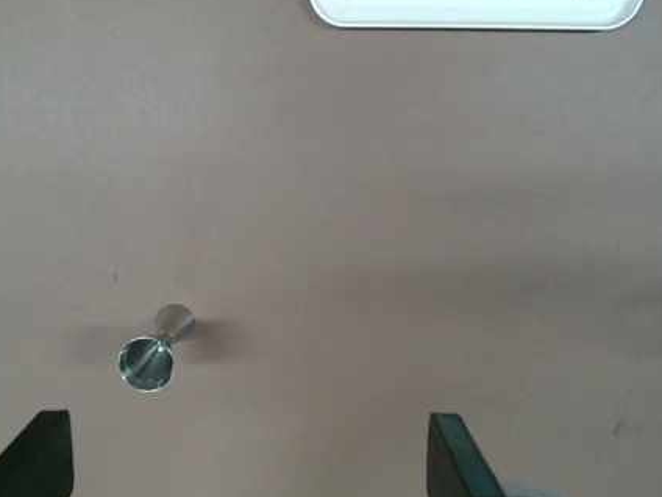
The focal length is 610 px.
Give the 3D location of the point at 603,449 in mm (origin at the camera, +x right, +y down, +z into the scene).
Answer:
(282, 208, 656)

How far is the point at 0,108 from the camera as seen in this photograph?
0.558 meters

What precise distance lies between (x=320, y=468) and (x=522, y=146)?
385mm

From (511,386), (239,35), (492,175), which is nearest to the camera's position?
(239,35)

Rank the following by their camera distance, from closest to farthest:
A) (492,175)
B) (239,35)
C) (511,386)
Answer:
(239,35) < (492,175) < (511,386)

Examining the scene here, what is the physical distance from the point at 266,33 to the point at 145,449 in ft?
1.445

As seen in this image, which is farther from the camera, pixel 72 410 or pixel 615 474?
pixel 615 474

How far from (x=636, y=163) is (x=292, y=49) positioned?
34.9 cm

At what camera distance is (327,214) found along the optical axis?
1.951 ft

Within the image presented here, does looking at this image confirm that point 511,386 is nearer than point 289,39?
No

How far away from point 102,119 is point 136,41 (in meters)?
0.082

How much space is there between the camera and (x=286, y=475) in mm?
644

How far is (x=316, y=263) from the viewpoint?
60.3cm

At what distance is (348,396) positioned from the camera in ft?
2.071

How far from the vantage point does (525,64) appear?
577 millimetres

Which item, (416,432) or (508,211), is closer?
(508,211)

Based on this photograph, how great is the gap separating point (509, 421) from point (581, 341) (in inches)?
4.30

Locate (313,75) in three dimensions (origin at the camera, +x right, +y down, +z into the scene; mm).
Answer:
(-17, -164, 569)

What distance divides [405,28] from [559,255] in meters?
0.268

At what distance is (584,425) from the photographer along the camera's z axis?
0.650m

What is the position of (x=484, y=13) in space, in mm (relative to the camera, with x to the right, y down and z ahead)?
(143, -219, 564)

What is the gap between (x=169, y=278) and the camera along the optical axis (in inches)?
23.57

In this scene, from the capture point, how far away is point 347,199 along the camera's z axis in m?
0.593
